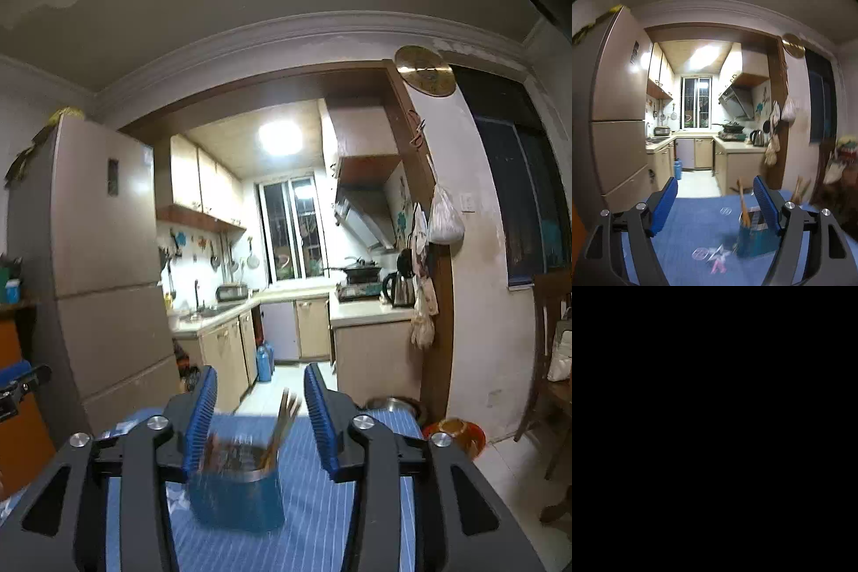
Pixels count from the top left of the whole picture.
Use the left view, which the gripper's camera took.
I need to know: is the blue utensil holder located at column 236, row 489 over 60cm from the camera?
No.
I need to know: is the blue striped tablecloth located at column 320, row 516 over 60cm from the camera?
No.
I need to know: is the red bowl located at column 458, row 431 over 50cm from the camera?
Yes.
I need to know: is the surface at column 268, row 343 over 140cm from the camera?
Yes.
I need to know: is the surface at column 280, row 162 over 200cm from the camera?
Yes.
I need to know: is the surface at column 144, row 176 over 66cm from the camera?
Yes.
